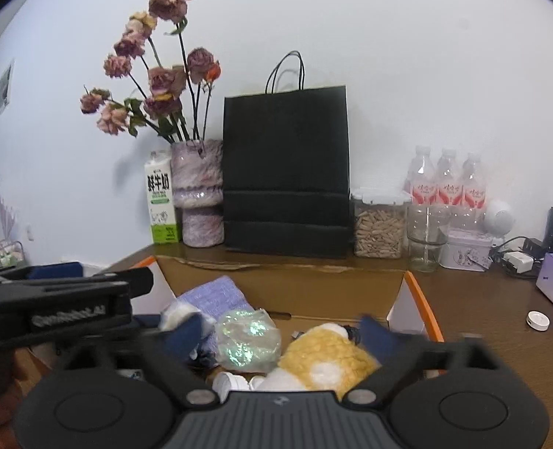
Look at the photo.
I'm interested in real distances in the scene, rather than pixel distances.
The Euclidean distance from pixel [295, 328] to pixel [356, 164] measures sixteen inches.
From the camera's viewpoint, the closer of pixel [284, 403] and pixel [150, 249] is pixel [284, 403].
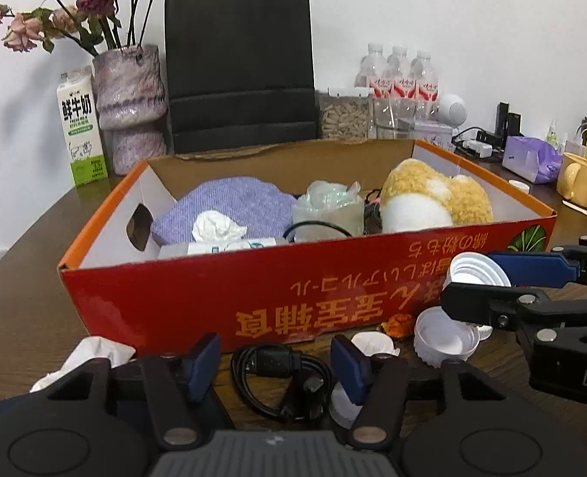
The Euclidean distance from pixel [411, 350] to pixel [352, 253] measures three inches.
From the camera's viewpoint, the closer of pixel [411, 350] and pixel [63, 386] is pixel [63, 386].
